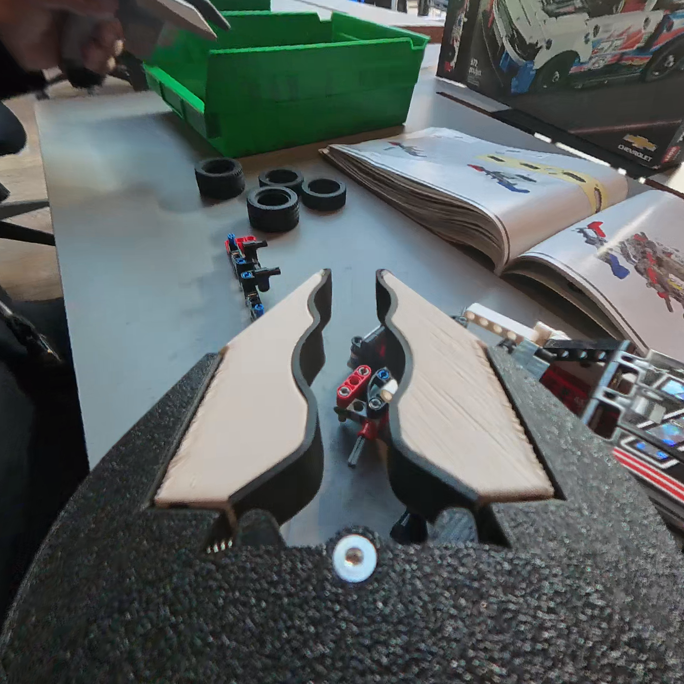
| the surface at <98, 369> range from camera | 224 mm |
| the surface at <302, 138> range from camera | 441 mm |
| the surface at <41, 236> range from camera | 1229 mm |
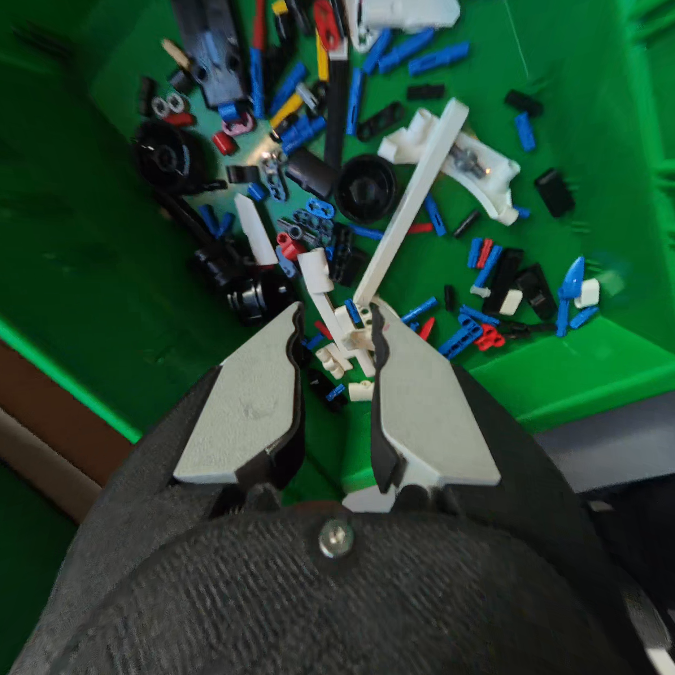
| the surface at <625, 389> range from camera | 140 mm |
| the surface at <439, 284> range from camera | 171 mm |
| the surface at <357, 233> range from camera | 156 mm |
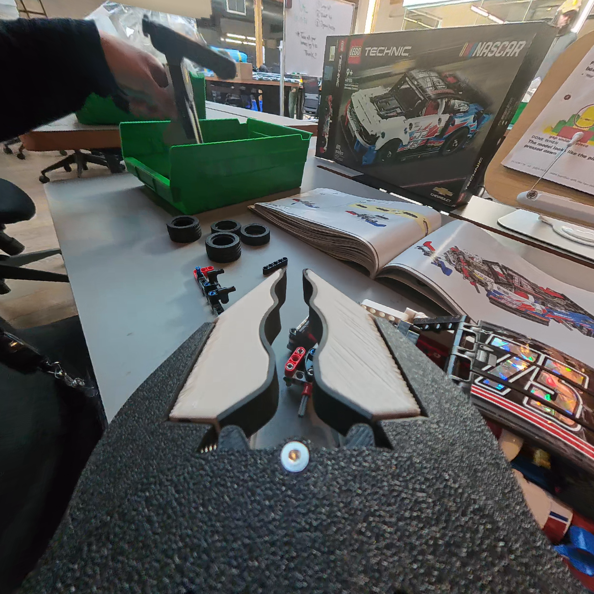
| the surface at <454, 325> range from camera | 172 mm |
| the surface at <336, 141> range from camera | 699 mm |
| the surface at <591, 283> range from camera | 334 mm |
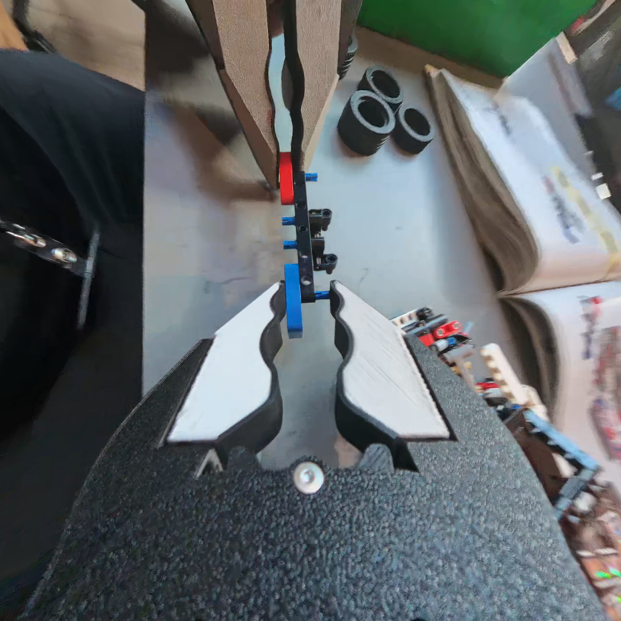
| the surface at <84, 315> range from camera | 198 mm |
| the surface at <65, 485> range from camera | 172 mm |
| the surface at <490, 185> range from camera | 238 mm |
